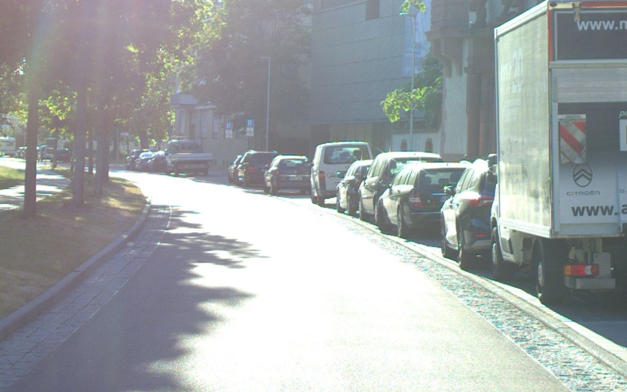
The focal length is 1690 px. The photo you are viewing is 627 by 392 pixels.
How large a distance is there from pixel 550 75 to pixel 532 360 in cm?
481

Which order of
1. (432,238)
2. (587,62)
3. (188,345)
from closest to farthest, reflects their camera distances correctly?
1. (188,345)
2. (587,62)
3. (432,238)

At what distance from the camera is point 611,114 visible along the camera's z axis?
642 inches

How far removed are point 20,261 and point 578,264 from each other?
7033mm

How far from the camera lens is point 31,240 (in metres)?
25.0

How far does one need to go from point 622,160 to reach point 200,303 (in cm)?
446

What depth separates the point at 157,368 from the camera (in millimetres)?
12433

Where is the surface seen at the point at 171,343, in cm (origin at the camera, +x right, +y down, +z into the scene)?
(-116, 120, 1383)

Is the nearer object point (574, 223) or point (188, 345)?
point (188, 345)

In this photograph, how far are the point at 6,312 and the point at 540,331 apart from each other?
487 centimetres

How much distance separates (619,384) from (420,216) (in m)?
20.3

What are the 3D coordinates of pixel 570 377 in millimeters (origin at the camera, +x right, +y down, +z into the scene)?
(1842, 1296, 12186)

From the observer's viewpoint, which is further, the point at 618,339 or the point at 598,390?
the point at 618,339

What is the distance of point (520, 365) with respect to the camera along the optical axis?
1285cm

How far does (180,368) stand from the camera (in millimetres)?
12346

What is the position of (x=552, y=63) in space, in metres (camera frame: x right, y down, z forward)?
(2.34, -1.29, 16.59)

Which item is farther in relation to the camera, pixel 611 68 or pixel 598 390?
pixel 611 68

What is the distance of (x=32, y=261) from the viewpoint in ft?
68.0

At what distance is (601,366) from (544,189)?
475cm

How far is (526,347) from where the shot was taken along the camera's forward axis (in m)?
14.1

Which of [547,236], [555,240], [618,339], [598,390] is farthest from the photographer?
[547,236]

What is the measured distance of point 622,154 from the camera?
16314mm

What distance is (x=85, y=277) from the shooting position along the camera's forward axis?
1953 cm
